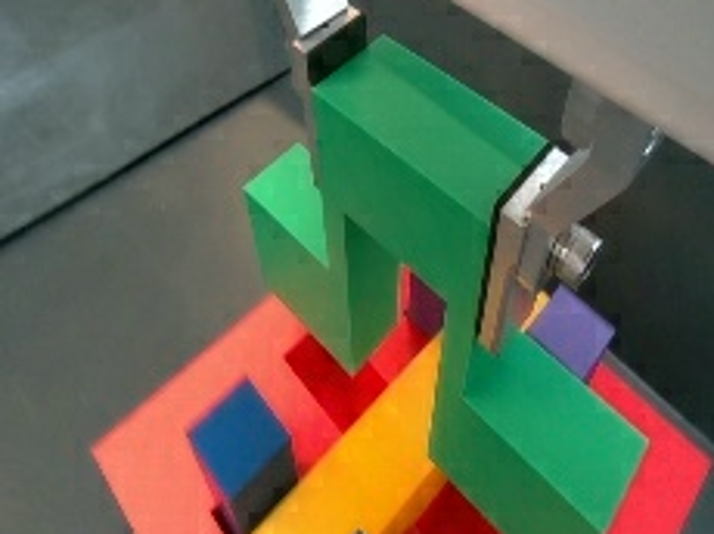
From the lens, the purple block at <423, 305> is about 11 in away.
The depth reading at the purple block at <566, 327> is 9 in.
